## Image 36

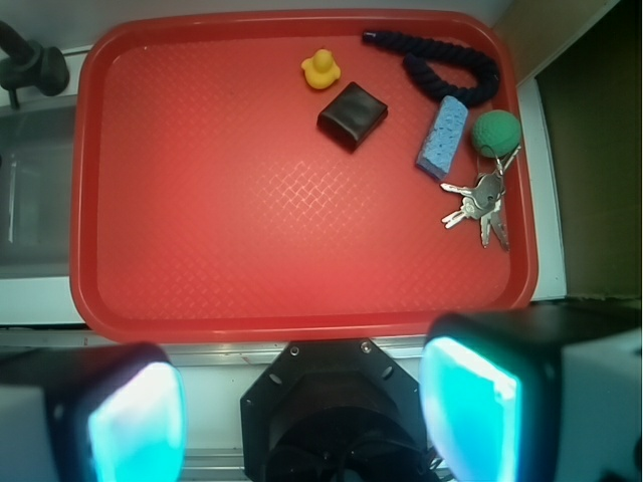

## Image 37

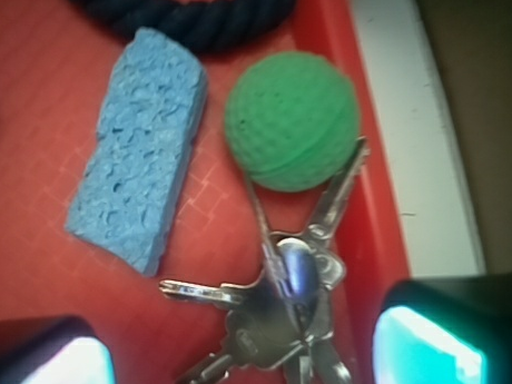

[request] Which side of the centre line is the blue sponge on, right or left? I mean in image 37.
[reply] Left.
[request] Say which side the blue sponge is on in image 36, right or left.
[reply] Right.
